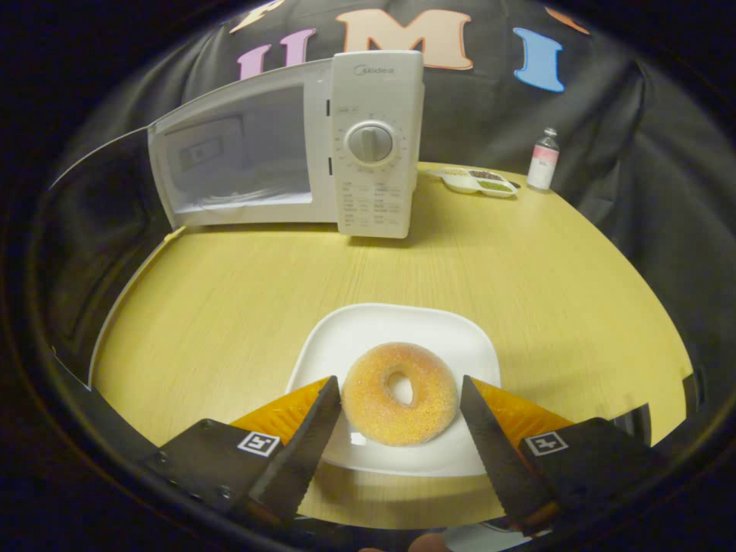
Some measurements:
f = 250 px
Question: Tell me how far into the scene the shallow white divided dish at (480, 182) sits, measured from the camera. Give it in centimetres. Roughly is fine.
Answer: 45 cm

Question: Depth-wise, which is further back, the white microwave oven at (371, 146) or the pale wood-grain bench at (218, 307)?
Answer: The pale wood-grain bench

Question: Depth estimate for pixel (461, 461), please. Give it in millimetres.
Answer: 105 mm

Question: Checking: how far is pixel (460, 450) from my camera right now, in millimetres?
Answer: 111 mm

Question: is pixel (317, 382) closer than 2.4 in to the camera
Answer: No

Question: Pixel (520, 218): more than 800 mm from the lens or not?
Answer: No

